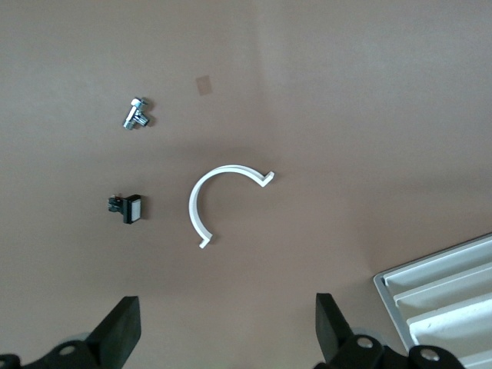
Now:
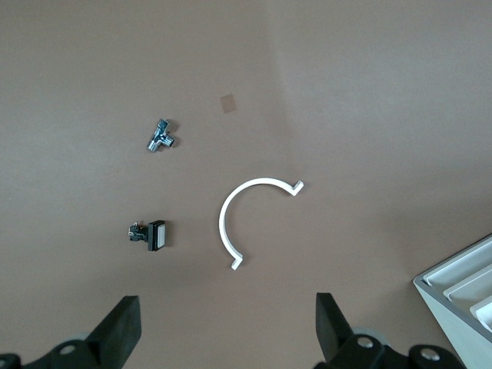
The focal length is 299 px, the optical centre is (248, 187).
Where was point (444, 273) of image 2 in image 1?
[404, 275]
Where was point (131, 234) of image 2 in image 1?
[109, 205]
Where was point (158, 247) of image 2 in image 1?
[132, 221]
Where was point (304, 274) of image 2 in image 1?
[269, 258]
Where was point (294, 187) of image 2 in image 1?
[264, 178]
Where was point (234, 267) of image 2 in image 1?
[201, 246]
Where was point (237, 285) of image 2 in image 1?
[205, 261]
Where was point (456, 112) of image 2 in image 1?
[449, 115]
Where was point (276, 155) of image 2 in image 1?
[250, 143]
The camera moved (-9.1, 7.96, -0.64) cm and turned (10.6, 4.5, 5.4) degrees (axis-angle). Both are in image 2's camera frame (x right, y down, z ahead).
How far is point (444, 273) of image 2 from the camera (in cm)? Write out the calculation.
In image 1: (404, 275)
Lens distortion: small
Without the rotation = (404, 275) rotated by (-10.6, -4.5, -5.4) degrees = (395, 319)
Shift in x = 395 - 444 = -49 px
Pixels from centre = 395 - 248 = 147 px
Depth = (focal length * move right - pixels from centre * move ahead) / shift = (299 * (-9.1) - 147 * (-0.64)) / (-49) = (-2720.9 - (-94.08)) / (-49) = -2626.82 / (-49) = 53.6 cm
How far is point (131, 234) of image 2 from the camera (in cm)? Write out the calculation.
In image 1: (109, 205)
Lens distortion: small
Without the rotation = (109, 205) rotated by (-10.6, -4.5, -5.4) degrees = (79, 279)
Shift in x = 79 - 131 = -52 px
Pixels from centre = 79 - 248 = -169 px
Depth = (focal length * move right - pixels from centre * move ahead) / shift = (299 * (-9.1) - (-169) * (-0.64)) / (-52) = (-2720.9 - 108.16) / (-52) = -2829.06 / (-52) = 54.4 cm
